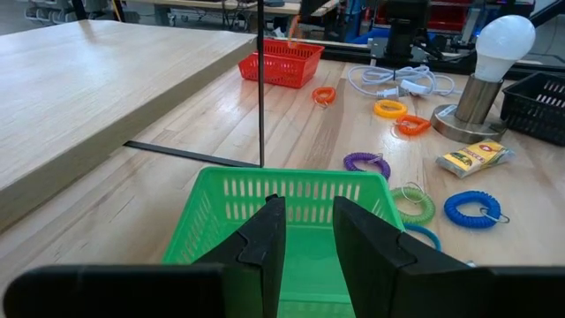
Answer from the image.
[request] If the arm jogs its gripper a bit to the right in the camera image, does that move it away from or toward the blue coil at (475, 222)?
[reply] Toward
[request] Is the gripper's right side, from the camera's view, the side facing the blue coil?
[reply] Yes
